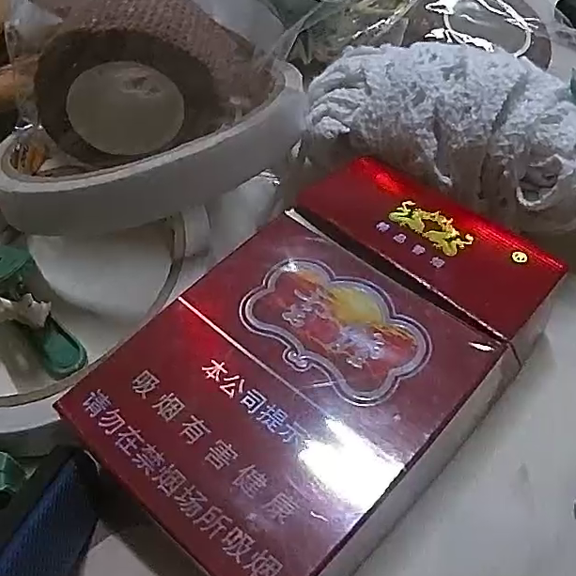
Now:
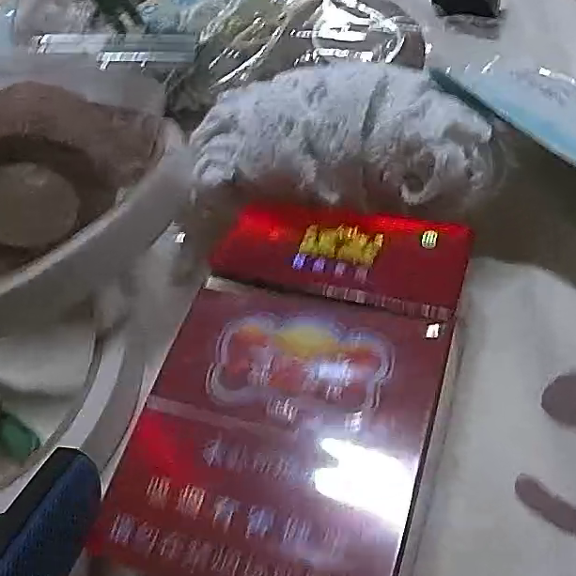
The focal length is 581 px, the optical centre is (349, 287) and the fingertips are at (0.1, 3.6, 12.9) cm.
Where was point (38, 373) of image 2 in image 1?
[96, 287]
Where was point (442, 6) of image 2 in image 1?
[569, 19]
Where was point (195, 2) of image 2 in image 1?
out of view
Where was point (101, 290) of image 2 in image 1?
[185, 216]
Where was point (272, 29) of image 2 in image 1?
[398, 4]
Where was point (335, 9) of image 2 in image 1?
out of view
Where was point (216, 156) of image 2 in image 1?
[335, 108]
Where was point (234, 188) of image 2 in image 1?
[345, 145]
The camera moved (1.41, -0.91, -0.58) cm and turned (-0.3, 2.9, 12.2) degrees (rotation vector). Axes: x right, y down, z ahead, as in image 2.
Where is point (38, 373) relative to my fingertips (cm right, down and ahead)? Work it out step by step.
Same point in image 1: (96, 287)
Lens distortion: too large to triangulate
Depth ≈ 13.5 cm
Right of the camera ≈ -8.2 cm
Down from the camera ≈ 2.2 cm
Offset = (right, down, depth) − fingertips = (-8.2, 2.2, 13.5) − (0.1, 3.6, 12.9) = (-8.3, -1.4, 0.6) cm
Between the fingers? no
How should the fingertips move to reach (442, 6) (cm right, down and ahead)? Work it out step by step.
Same point in image 1: (569, 19)
Lens distortion: too large to triangulate
Depth ≈ 22.3 cm
Right of the camera ≈ 3.9 cm
Down from the camera ≈ -11.9 cm
Offset = (right, down, depth) − fingertips = (3.9, -11.9, 22.3) − (0.1, 3.6, 12.9) = (3.8, -15.5, 9.4) cm
Between the fingers? no
